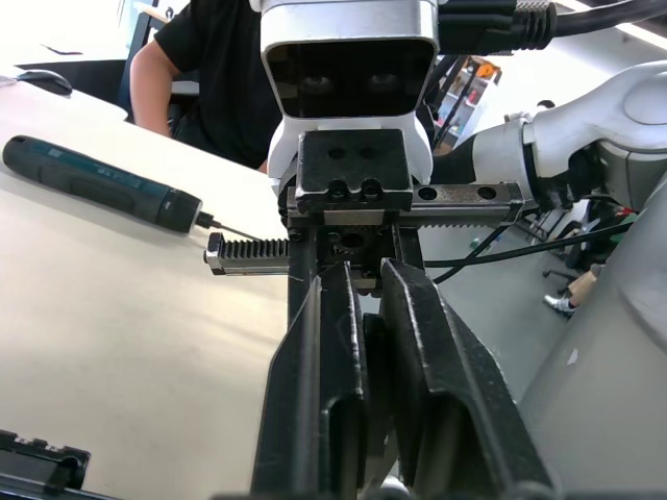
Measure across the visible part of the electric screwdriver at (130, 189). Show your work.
Physical size ≈ 3.6 cm
Opposite edges: (123, 210), (136, 175)
Size in pixels = √((136 − 123)² + (210 − 175)²) = 37 px
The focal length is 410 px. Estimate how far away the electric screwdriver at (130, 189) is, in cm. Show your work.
Distance = focal length × physical size ÷ size in pixels = 410 × 3.6 ÷ 37 = 39.9 cm
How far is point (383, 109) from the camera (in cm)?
12.0
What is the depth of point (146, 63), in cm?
87.0
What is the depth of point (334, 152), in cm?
12.4
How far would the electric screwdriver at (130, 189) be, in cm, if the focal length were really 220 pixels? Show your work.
Distance = focal length × physical size ÷ size in pixels = 220 × 3.6 ÷ 37 = 21.4 cm
